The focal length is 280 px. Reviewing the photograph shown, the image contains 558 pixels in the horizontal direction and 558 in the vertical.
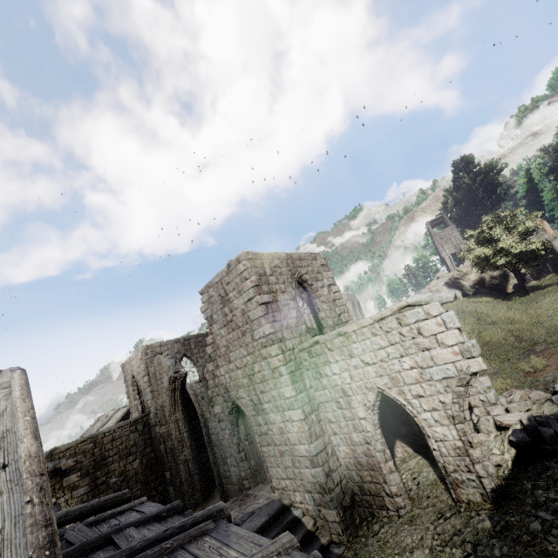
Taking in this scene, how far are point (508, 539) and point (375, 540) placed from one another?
12.9ft

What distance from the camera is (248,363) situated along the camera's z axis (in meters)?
12.2

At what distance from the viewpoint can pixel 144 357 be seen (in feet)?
65.5

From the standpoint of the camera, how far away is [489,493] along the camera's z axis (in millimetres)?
7254

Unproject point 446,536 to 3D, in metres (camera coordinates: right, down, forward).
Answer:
(4.33, 6.64, 7.19)

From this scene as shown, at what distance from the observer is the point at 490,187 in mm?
41219

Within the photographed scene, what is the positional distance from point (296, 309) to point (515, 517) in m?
8.83

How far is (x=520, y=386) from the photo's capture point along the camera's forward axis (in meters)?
11.2

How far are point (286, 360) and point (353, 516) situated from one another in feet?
19.0

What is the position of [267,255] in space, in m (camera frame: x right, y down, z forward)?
(-0.55, -1.08, 12.98)

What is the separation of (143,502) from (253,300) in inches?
284

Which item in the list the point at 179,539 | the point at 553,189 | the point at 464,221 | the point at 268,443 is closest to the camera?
the point at 179,539

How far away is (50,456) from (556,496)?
25115 mm

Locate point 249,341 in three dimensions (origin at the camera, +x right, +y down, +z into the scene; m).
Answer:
(-1.27, 2.70, 12.09)

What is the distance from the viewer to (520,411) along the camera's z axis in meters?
8.84

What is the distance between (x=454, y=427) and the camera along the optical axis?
25.6 ft

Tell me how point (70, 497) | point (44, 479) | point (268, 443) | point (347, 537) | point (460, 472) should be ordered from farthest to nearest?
point (70, 497), point (268, 443), point (347, 537), point (460, 472), point (44, 479)

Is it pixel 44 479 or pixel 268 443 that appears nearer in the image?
pixel 44 479

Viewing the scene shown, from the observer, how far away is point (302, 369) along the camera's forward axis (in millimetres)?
11352

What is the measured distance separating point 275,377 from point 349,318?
5.82 meters

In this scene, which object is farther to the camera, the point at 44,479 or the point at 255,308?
the point at 255,308

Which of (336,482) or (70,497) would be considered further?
(70,497)

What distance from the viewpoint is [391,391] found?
9008 millimetres
